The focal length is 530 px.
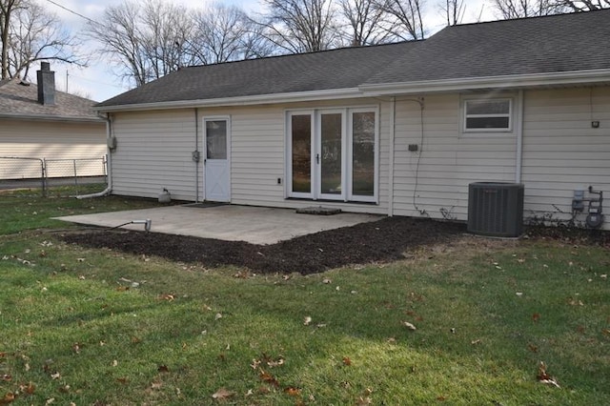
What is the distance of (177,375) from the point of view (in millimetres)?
3254

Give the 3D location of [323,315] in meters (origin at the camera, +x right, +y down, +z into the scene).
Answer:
(0.15, 0.91, 4.27)

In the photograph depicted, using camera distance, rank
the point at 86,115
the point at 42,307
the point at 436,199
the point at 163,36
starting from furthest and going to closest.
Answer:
the point at 163,36 > the point at 86,115 > the point at 436,199 > the point at 42,307

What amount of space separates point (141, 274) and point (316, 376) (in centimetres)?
306

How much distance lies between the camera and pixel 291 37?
3447 cm

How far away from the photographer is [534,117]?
27.8ft

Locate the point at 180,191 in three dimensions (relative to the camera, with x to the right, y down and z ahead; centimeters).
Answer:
(-310, -30, 1319)

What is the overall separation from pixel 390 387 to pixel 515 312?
178 centimetres

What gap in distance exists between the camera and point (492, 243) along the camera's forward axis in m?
7.44

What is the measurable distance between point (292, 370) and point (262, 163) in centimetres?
862

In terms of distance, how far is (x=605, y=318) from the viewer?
414cm

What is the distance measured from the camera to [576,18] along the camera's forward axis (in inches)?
402

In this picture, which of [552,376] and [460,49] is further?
[460,49]

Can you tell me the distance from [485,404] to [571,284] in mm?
2815

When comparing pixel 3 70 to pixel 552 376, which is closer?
pixel 552 376

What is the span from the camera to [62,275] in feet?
18.4

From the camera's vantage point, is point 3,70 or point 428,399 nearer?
point 428,399

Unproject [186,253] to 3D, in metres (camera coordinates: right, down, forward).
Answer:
(-1.48, 0.64, 6.60)

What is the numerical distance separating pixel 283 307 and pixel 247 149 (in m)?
7.72

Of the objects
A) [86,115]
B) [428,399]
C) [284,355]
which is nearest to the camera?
[428,399]

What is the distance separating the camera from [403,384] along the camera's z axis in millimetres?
3090

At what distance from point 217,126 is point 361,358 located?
968 cm

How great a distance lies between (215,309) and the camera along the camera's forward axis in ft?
14.7
